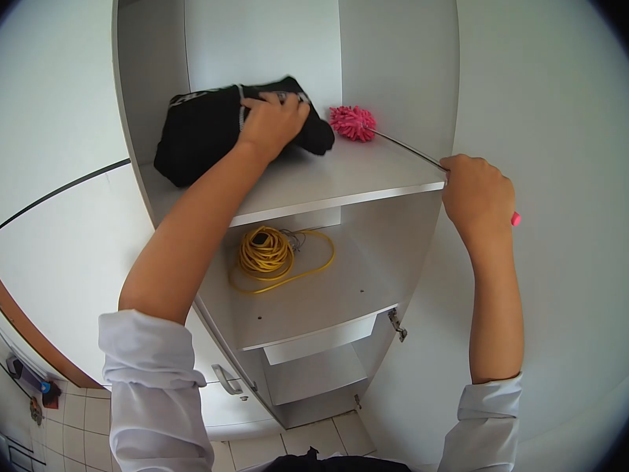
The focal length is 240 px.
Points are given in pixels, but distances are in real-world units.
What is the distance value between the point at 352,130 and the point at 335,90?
181mm

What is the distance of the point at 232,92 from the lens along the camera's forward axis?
342 mm

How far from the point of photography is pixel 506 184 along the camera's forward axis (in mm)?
175

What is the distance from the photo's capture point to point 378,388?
2.276ft

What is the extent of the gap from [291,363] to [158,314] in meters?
0.81

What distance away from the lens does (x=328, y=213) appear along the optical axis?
0.81 meters

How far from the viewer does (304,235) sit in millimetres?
720

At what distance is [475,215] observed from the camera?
170 millimetres

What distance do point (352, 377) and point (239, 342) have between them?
60.8 centimetres

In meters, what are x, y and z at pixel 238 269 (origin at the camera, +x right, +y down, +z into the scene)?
(-0.205, 0.090, 0.629)

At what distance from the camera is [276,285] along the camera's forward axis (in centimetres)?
59.7

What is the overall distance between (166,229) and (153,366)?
0.360 ft

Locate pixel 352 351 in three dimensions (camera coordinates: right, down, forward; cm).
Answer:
(15.7, 46.5, 88.4)

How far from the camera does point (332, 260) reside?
67.0 centimetres

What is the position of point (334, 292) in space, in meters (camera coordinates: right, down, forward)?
(0.049, 0.136, 0.573)

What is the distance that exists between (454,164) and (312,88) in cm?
48.5

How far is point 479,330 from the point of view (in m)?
0.20
